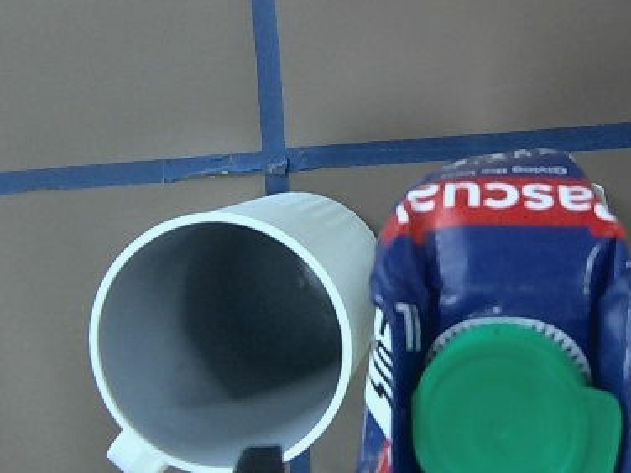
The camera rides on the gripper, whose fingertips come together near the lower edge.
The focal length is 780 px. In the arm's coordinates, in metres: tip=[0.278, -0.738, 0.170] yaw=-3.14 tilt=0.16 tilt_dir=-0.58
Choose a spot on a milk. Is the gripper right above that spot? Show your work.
Milk: pixel (507, 374)
Going straight down, the gripper lands at: (477, 472)
Error right in the picture ≈ 0.008 m
Error up in the picture ≈ 0.026 m
Picture right, in the arm's axes = (cos(yaw), sin(yaw)) = (cos(-3.14), sin(-3.14)) = (-1.000, -0.002)
Picture up, in the arm's axes = (-sin(yaw), cos(yaw)) = (0.002, -1.000)
Move = error right × picture right + error up × picture up = 0.008 × (-1.000, -0.002) + 0.026 × (0.002, -1.000) = (-0.008, -0.026) m
Target = tip + move = (0.278, -0.738) + (-0.008, -0.026) = (0.270, -0.764) m
Distance to move = √((-0.008)² + (-0.026)²) = 0.027 m
Lined up (within 0.02 m)? 0.027 ≥ 0.02, so no
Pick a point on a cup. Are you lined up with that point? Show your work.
Cup: pixel (222, 353)
Going straight down, the gripper lands at: (477, 472)
Error right in the picture ≈ -0.111 m
Error up in the picture ≈ -0.009 m (measured parallel to the ground, though from here the point appears above the landing spot)
Picture right, in the arm's axes = (cos(yaw), sin(yaw)) = (cos(-3.14), sin(-3.14)) = (-1.000, -0.002)
Picture up, in the arm's axes = (-sin(yaw), cos(yaw)) = (0.002, -1.000)
Move = error right × picture right + error up × picture up = -0.111 × (-1.000, -0.002) + (-0.009) × (0.002, -1.000) = (0.111, 0.009) m
Target = tip + move = (0.278, -0.738) + (0.111, 0.009) = (0.389, -0.729) m
Distance to move = √(0.111² + 0.009²) = 0.111 m
Lined up (within 0.02 m)? 0.111 ≥ 0.02, so no
